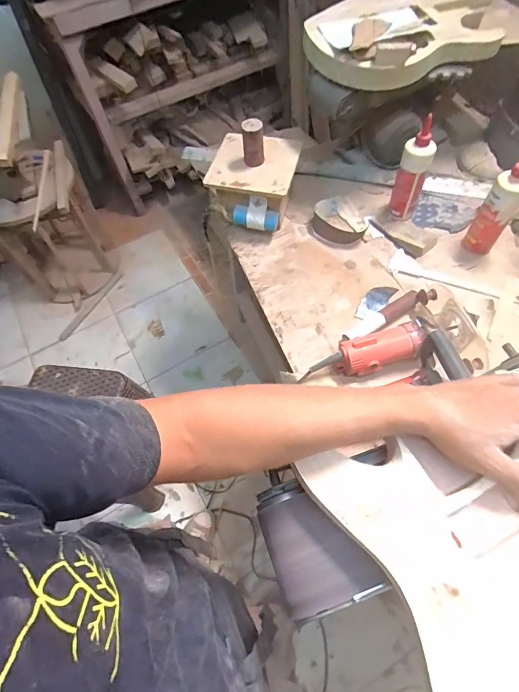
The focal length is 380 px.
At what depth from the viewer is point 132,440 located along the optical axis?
278mm

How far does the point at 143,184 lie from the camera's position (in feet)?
5.771

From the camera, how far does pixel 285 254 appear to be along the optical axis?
92.7 cm

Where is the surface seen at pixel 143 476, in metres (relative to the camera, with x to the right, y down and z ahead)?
(-0.087, 0.098, 0.286)

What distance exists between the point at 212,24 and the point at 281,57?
0.390 m

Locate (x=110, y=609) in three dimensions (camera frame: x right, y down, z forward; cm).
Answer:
(-8.7, 15.4, 22.3)

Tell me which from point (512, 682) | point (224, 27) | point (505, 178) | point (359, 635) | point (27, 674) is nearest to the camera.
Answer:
point (27, 674)

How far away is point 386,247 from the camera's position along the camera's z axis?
916mm

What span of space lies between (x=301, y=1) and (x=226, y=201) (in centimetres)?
141.8

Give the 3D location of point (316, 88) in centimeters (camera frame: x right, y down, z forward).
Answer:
(13.4, -60.4, 88.2)

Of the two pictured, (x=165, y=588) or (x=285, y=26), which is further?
(x=285, y=26)

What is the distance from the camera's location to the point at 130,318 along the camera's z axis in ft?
5.433

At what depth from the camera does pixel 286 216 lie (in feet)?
3.244

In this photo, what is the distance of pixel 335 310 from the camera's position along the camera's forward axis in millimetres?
845

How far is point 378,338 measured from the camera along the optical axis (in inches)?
28.19

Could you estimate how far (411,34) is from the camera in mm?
752

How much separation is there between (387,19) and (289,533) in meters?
1.017

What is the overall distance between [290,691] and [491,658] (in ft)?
1.275

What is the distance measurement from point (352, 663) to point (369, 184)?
1.369 meters

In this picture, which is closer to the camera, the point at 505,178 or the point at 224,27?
the point at 505,178

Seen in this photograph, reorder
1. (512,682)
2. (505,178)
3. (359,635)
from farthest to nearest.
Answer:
(359,635), (505,178), (512,682)

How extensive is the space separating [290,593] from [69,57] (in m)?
1.719
